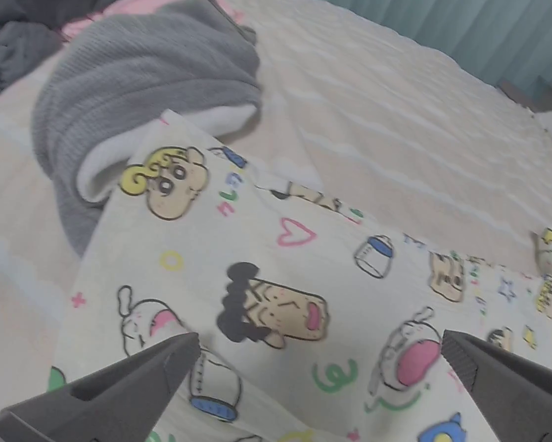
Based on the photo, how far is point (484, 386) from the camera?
54 mm

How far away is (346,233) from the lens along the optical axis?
0.15 meters

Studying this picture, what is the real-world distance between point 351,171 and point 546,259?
25.5 cm

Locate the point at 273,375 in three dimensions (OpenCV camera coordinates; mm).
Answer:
(-3, 73, 112)

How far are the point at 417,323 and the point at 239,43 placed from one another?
0.26 meters

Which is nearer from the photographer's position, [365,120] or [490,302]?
[490,302]

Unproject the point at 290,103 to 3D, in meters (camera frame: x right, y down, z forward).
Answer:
(0.013, -0.128, 0.265)

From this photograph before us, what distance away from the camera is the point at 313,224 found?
0.500 feet

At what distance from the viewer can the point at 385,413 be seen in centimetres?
10.3

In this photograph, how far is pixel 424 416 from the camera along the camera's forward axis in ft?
0.34

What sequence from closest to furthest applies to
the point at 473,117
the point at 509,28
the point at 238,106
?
the point at 238,106 → the point at 473,117 → the point at 509,28

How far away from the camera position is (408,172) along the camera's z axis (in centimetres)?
23.8

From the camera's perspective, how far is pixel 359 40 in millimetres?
511

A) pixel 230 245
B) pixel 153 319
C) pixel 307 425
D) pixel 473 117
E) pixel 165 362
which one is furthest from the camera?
pixel 473 117

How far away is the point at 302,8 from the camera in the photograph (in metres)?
0.61

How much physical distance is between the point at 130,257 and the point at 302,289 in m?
0.09

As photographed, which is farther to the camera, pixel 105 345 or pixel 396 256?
pixel 396 256

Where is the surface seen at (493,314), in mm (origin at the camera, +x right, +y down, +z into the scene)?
(166, 76, 150)

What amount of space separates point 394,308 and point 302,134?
170mm

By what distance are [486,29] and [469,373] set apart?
152.9 cm

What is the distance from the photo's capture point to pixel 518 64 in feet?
2.73

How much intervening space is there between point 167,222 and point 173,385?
0.280 feet

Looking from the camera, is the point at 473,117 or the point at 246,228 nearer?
the point at 246,228
